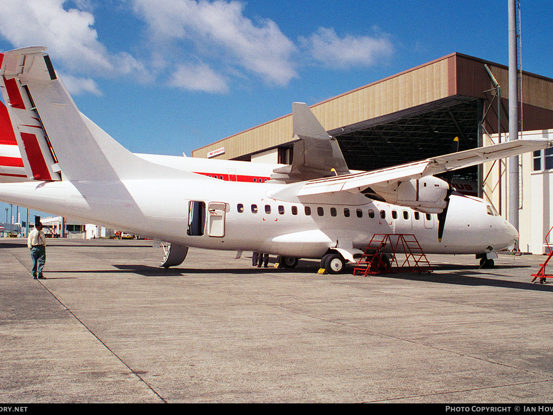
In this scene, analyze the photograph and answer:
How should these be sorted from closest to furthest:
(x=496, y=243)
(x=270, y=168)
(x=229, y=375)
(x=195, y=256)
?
(x=229, y=375)
(x=496, y=243)
(x=195, y=256)
(x=270, y=168)

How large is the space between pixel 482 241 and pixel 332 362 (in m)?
15.2

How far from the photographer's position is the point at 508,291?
36.5 feet

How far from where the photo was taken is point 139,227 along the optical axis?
13.0 m

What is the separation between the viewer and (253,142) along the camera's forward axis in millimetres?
48898

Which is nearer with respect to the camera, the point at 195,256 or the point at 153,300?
the point at 153,300

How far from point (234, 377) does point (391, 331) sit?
299 cm

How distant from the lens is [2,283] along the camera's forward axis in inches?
418

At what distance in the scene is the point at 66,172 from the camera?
12.4m

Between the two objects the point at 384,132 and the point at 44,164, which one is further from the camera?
the point at 384,132

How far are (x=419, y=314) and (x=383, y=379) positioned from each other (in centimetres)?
381

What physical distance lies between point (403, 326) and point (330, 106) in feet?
112

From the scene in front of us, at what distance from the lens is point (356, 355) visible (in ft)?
16.8

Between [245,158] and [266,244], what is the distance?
38.1 m

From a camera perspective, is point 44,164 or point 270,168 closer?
point 44,164

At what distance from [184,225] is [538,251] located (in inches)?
1025

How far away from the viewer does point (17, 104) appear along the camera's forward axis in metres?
11.9

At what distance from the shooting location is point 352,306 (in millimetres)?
8499

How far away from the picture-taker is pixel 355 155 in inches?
1944

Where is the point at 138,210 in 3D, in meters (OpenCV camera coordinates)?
(-3.99, 0.07, 12.97)

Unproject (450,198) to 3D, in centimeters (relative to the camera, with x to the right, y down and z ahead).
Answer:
(664, -33, 1731)

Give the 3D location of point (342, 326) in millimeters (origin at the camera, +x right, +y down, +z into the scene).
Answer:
(981, 1769, 6708)

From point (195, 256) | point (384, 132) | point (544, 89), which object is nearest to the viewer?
point (195, 256)
